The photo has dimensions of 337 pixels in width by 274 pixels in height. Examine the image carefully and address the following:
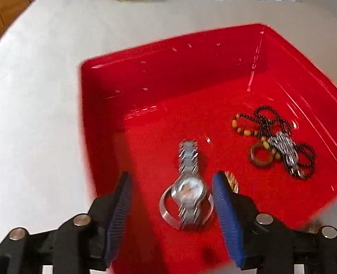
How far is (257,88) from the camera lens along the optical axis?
28.0 centimetres

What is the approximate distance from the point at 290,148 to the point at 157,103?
163mm

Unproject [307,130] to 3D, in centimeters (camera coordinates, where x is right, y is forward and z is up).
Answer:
(16.8, 23.5, 0.5)

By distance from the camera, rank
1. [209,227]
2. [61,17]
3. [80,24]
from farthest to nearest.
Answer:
[61,17]
[80,24]
[209,227]

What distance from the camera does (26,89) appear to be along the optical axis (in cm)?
31.0

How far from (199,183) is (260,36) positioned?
0.214m

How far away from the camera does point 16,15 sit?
154.8cm

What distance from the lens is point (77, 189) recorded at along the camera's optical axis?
213 millimetres

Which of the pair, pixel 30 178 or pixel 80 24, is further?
pixel 80 24

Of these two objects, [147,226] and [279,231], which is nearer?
[279,231]

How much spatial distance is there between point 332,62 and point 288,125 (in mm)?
207

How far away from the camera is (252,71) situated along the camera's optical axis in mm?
298

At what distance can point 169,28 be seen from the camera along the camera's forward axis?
38.1cm

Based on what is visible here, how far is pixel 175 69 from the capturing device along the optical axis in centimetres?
27.5

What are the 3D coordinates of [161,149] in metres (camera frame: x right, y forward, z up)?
(-0.007, 0.237, -0.013)

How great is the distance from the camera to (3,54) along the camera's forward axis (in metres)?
0.397

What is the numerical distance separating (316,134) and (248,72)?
130 mm
